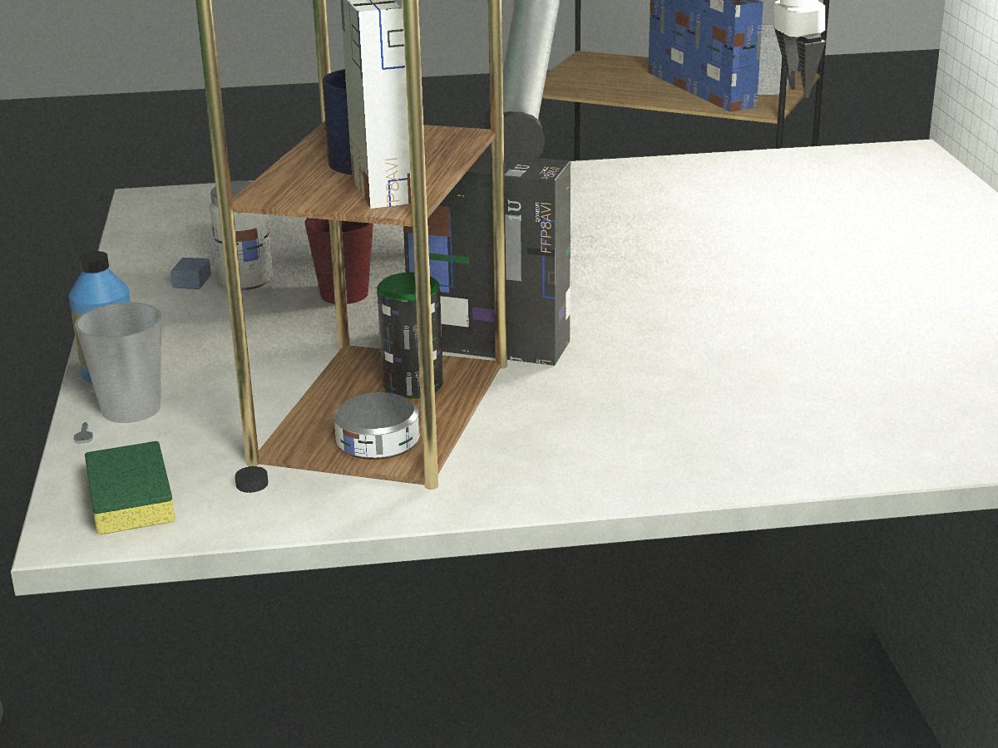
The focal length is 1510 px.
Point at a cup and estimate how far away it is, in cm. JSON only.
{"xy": [353, 257], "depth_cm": 181.7}
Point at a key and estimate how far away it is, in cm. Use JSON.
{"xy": [83, 435], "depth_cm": 156.3}
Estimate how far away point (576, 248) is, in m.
1.994
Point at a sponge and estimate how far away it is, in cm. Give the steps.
Position in the image: (129, 488)
Endpoints: (91, 493), (168, 481)
Apparent size = √((168 − 91)² + (493 − 481)²) = 78 px
Real size ≈ 7.1 cm
Depth = focal length × real size / apparent size = 1510 × 7.1 / 78 = 137.4 cm
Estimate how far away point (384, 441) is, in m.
1.490
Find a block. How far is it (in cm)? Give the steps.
Position in the image: (190, 273)
Endpoints: (170, 273), (210, 273)
Apparent size = 210 − 170 = 40 px
Real size ≈ 5.0 cm
Depth = focal length × real size / apparent size = 1510 × 5.0 / 40 = 188.8 cm
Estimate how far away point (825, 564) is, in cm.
299.4
